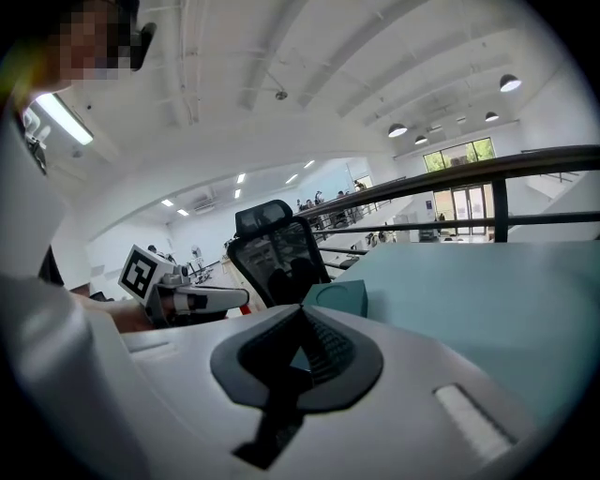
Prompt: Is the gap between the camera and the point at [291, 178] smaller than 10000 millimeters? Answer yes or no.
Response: yes

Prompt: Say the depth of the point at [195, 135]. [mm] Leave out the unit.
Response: 2002

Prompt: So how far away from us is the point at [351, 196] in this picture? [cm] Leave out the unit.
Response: 84.3

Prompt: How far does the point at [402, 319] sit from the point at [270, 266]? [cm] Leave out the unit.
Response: 66.8

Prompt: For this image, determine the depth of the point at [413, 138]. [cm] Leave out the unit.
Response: 381.4

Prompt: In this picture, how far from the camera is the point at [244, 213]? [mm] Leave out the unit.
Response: 763

